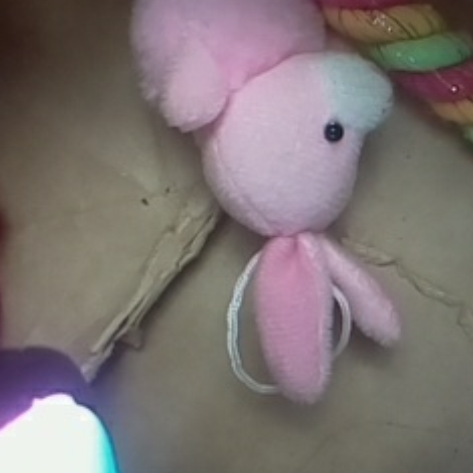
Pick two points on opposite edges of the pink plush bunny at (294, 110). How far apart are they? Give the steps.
Actual size ≈ 4.1 cm
Endpoints: (199, 142), (386, 81)
Size in pixels = √((386 − 199)² + (142 − 81)²) = 197 px
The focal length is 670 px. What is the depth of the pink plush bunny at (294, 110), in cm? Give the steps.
Depth = focal length × actual size ÷ size in pixels = 670 × 4.1 ÷ 197 = 13.9 cm
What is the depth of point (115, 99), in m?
0.173
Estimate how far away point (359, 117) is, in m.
0.138
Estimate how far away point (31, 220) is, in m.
0.169
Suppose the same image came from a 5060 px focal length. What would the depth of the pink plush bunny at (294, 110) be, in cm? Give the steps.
Depth = focal length × actual size ÷ size in pixels = 5060 × 4.1 ÷ 197 = 105.3 cm
